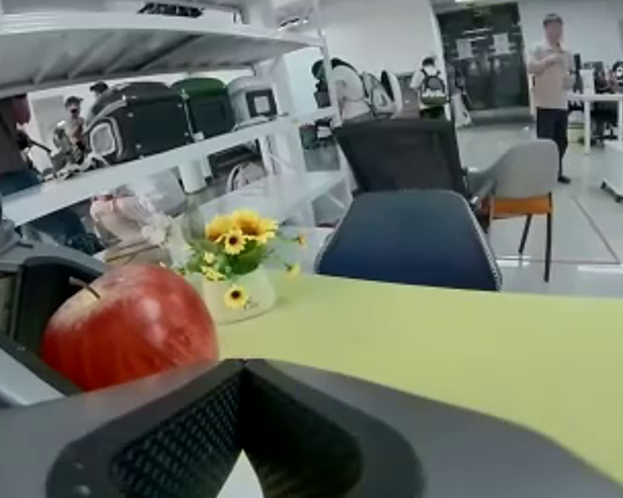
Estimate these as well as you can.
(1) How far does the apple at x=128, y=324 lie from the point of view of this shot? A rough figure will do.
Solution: 0.1 m
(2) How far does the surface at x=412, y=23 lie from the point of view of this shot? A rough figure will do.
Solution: 4.5 m
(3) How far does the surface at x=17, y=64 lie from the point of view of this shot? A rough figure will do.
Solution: 0.6 m
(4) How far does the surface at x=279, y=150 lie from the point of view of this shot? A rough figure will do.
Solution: 2.3 m
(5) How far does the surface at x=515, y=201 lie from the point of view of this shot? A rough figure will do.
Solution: 1.4 m
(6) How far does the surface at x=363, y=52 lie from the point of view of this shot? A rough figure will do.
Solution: 4.9 m
